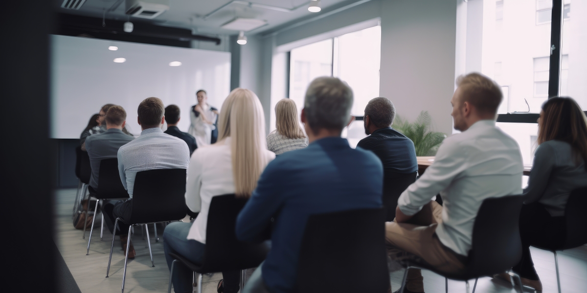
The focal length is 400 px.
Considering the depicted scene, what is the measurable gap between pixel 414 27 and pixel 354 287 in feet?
16.0

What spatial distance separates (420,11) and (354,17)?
131 centimetres

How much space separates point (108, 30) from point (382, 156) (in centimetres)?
640

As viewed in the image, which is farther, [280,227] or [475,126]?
[475,126]

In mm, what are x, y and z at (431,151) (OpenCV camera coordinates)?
(1677, 62, 4801)

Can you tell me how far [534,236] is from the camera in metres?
2.28

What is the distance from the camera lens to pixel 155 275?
2.88 metres

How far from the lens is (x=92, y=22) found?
23.0 feet

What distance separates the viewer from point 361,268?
1.20 metres

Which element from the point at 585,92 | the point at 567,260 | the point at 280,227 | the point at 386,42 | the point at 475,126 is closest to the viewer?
the point at 280,227

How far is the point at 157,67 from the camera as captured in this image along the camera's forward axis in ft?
25.1

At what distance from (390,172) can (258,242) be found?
126cm

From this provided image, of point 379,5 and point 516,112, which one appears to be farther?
point 379,5

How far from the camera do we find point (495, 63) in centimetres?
487

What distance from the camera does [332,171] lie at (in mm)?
1158

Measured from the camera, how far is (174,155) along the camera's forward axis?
8.53ft

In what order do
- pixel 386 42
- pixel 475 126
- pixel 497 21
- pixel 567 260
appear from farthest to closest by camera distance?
pixel 386 42 > pixel 497 21 > pixel 567 260 > pixel 475 126

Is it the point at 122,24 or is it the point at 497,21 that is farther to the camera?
the point at 122,24

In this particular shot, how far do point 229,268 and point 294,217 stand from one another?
0.66m

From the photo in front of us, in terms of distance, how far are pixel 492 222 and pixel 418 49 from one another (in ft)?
13.8

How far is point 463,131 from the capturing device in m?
1.73

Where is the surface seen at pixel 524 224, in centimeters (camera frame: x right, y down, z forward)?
(137, 46, 235)

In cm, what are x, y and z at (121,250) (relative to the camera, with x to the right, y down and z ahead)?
(-151, 91, 346)
